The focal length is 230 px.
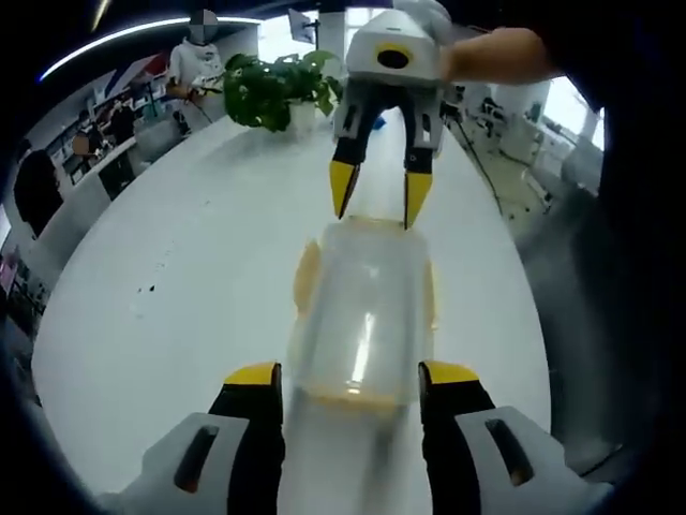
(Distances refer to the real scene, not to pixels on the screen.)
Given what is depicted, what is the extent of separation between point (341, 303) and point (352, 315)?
0.020 m

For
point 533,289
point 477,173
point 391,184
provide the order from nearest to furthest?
point 533,289
point 391,184
point 477,173

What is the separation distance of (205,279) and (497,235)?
487 mm

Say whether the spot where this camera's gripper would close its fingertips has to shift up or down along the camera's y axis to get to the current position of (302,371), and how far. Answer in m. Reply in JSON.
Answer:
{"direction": "down", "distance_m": 0.066}

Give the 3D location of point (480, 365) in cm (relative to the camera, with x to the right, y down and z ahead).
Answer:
(15.0, 12.4, 20.7)

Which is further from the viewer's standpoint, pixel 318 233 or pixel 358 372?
pixel 318 233

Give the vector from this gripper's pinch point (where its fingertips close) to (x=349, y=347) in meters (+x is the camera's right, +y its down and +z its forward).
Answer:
(0.003, 0.043, 0.101)

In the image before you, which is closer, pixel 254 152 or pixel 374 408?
pixel 374 408

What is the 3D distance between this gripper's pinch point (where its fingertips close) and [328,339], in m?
0.114

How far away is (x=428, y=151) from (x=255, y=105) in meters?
0.553

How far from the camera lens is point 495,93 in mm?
2326

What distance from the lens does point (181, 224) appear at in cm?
35.3

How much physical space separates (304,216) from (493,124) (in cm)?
385.9

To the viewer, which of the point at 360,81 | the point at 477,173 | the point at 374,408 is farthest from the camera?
the point at 477,173

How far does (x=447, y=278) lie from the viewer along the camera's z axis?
0.288 metres

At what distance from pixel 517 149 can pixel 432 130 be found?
148.69 inches

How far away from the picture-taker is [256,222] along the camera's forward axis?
0.353m

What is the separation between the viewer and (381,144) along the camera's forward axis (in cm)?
58.5

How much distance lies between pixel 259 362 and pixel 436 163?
56.8 cm

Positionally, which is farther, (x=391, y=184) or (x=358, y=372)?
(x=391, y=184)

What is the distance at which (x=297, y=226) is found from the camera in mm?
347

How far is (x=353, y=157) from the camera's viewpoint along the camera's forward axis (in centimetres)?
18.7

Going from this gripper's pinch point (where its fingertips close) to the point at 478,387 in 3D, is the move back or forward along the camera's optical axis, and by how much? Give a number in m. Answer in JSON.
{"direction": "back", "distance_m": 0.061}

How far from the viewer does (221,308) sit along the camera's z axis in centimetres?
24.8

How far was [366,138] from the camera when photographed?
0.188 metres

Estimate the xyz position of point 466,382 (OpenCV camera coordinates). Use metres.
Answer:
(0.045, 0.048, 0.069)

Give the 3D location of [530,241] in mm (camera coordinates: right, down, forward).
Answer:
(348, -29, 337)
